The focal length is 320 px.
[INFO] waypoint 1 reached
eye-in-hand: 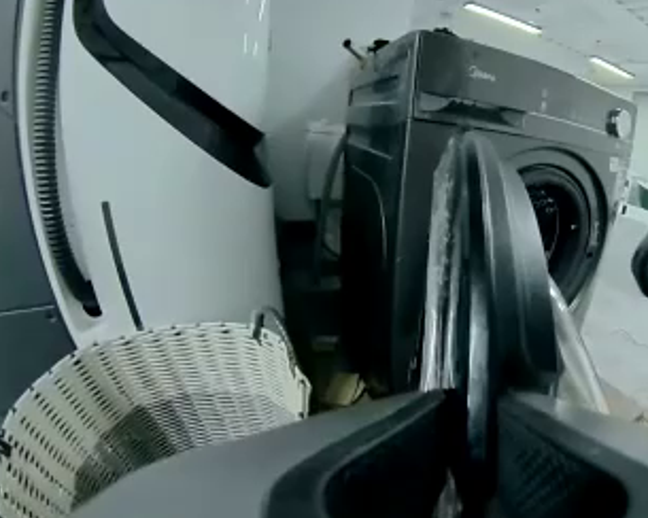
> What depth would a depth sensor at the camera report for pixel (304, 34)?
1.52 meters
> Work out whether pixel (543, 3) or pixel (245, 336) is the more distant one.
Pixel (543, 3)
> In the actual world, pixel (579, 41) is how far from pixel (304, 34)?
4.45 meters
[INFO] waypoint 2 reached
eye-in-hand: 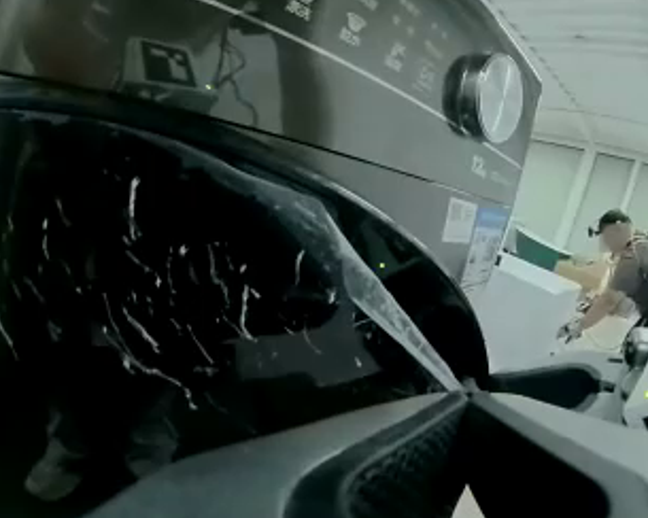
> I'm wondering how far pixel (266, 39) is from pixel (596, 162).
5.59 meters
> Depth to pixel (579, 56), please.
2.20 meters
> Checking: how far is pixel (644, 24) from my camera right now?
1.25 meters
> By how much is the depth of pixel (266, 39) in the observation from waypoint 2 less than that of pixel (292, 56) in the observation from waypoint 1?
1.43 meters
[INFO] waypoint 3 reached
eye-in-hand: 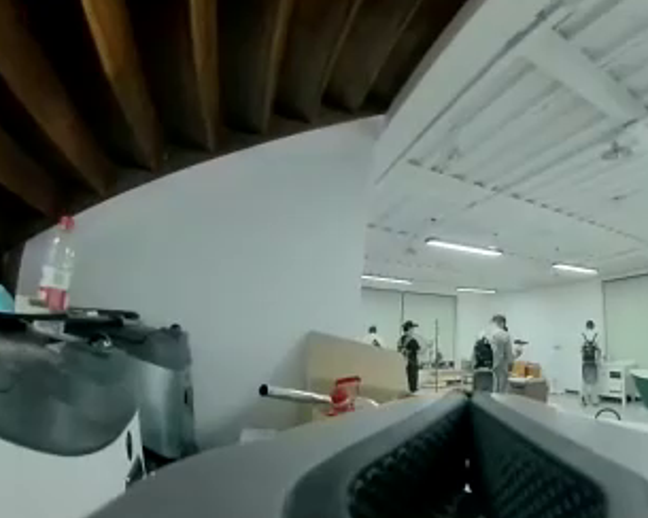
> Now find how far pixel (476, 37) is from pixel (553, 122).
1.10 meters
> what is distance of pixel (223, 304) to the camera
1.63 meters
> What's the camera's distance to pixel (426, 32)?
1.28 meters
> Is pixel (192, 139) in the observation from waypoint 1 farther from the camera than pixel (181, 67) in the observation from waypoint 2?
Yep
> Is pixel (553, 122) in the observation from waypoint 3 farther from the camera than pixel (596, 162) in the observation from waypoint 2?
Nope
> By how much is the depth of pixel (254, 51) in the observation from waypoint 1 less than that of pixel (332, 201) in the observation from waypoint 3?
1.35 meters
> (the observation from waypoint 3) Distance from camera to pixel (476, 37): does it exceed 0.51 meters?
Yep
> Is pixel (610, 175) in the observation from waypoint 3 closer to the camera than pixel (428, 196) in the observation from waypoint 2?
Nope
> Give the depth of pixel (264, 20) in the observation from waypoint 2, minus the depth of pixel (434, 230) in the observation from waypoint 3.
-3.80 meters
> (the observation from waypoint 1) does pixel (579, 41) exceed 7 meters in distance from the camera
Nope
